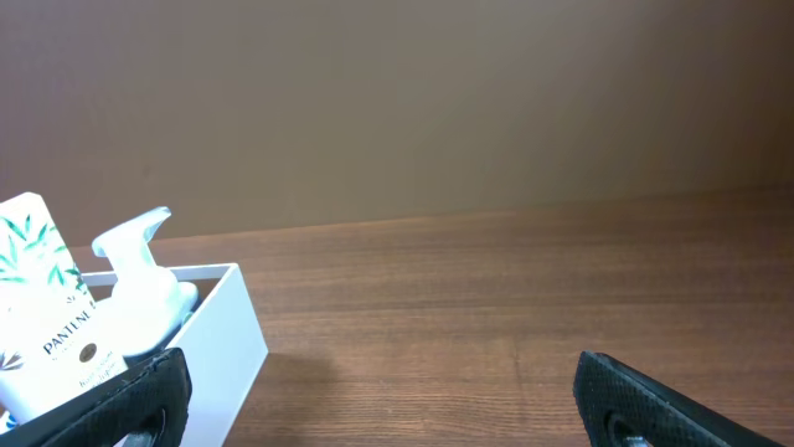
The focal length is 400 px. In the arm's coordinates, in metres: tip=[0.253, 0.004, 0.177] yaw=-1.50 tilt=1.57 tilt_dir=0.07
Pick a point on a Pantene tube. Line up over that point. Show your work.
Pantene tube: pixel (58, 359)
Spot straight below the gripper: below the picture
Error right in the picture ~ -0.183 m
Error up in the picture ~ 0.087 m
Picture right, in the arm's axes = (cos(yaw), sin(yaw)) = (cos(-1.50), sin(-1.50)) = (0.071, -0.997)
Picture up, in the arm's axes = (-sin(yaw), cos(yaw)) = (0.997, 0.071)
Move = error right * picture right + error up * picture up = -0.183 * (0.071, -0.997) + 0.087 * (0.997, 0.071) = (0.074, 0.189) m
Target = tip + move = (0.253, 0.004) + (0.074, 0.189) = (0.327, 0.193) m
Distance to move = sqrt(0.074**2 + 0.189**2) = 0.203 m
Lined up to begin with (within 0.02 m)? 0.203 >= 0.02, so no
